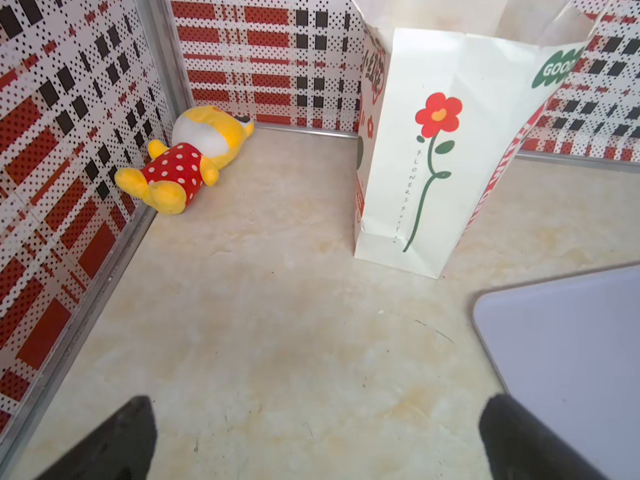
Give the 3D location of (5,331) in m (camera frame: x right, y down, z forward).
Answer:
(-0.319, 0.086, 0.348)

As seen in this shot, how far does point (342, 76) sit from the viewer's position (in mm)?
582

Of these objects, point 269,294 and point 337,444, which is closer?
point 337,444

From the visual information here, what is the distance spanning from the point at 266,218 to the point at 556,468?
44.5 cm

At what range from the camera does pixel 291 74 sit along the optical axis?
0.584 metres

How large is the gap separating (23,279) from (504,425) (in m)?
0.453

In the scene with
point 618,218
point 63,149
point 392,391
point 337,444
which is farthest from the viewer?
point 618,218

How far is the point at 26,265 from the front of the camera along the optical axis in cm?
36.2

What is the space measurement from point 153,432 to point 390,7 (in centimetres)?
42.0

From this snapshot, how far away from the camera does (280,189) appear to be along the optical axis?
524 mm

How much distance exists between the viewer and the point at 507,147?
0.985 feet

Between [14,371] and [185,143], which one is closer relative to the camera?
[14,371]

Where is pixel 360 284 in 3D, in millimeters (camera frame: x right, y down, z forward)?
(51, 52, 430)

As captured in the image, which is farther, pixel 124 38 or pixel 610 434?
pixel 124 38

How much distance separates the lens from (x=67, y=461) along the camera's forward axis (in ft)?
0.232

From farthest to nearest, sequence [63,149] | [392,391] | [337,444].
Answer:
[63,149] > [392,391] > [337,444]

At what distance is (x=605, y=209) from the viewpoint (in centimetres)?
52.9

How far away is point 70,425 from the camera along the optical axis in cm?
32.7

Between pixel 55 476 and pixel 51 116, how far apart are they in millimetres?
423

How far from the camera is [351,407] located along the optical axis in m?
0.348

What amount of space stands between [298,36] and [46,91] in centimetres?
35.1

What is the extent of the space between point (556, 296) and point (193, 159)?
1.655 feet

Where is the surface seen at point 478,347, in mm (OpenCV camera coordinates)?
(179, 113, 390)
